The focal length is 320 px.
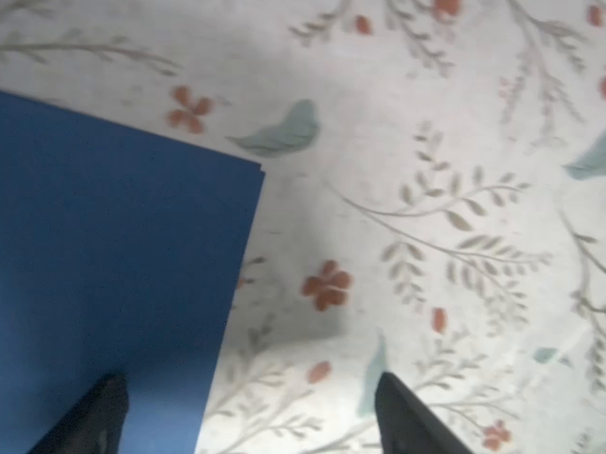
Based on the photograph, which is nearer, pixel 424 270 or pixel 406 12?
pixel 406 12

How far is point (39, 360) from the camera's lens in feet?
0.27

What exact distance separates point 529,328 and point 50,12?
194mm

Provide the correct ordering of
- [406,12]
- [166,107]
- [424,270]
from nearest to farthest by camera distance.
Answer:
[166,107] → [406,12] → [424,270]

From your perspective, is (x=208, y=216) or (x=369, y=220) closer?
(x=208, y=216)

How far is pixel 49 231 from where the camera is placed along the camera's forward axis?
76mm

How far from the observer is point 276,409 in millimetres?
114

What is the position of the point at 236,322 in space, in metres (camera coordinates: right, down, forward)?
(-0.022, 0.028, 0.102)

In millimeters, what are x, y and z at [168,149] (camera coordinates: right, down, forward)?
(-38, -20, 84)

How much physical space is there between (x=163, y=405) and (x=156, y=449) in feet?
0.05

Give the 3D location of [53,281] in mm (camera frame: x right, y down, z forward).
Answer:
(-68, 14, 78)

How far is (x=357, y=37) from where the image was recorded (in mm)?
99

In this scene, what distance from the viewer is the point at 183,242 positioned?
0.09m

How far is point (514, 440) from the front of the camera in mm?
161

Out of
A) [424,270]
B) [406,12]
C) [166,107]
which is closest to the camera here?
[166,107]

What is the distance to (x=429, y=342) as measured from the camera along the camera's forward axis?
133mm

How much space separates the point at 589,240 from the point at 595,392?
6.9cm

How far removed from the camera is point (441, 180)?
120 millimetres

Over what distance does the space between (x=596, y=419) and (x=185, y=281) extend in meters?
0.20

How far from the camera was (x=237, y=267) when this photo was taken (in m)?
0.10

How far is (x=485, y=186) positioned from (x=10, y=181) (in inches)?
5.90

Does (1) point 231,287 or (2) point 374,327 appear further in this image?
(2) point 374,327

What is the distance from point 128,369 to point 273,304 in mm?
48
